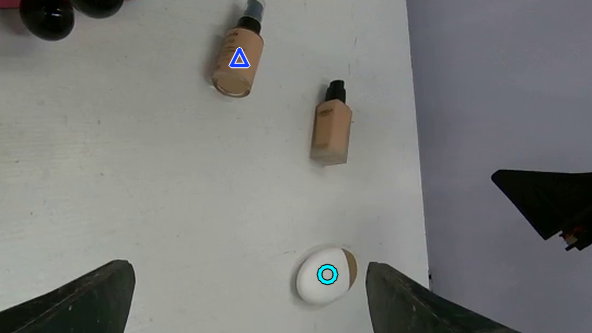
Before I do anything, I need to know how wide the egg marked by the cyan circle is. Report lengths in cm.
About 6.1 cm.

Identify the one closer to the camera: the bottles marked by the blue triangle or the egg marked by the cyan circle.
The bottles is closer to the camera.

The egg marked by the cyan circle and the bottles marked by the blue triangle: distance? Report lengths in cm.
That's roughly 25.5 cm.

